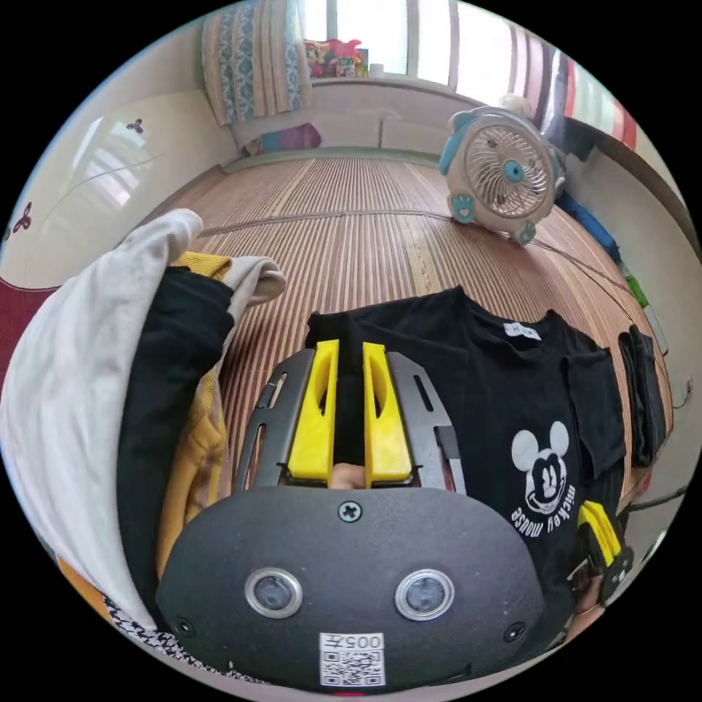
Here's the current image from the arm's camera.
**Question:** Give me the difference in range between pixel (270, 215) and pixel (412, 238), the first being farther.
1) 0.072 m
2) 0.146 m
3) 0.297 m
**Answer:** 1)

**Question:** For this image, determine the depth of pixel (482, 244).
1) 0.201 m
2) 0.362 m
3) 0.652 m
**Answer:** 2)

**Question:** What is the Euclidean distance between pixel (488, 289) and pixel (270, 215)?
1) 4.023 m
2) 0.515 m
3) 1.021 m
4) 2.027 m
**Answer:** 2)

